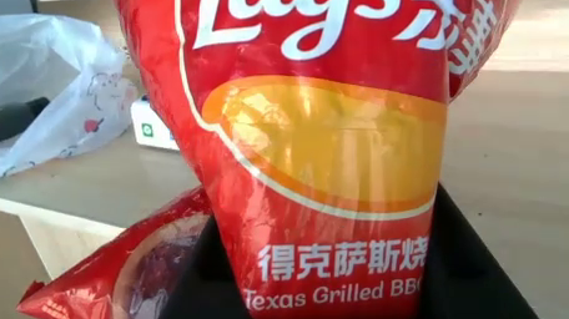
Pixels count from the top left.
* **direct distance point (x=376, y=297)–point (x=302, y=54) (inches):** 1.8
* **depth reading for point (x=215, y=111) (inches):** 2.7
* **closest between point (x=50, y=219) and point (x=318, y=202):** point (x=318, y=202)
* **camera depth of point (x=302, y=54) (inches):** 2.6
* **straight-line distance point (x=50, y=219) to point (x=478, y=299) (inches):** 18.5
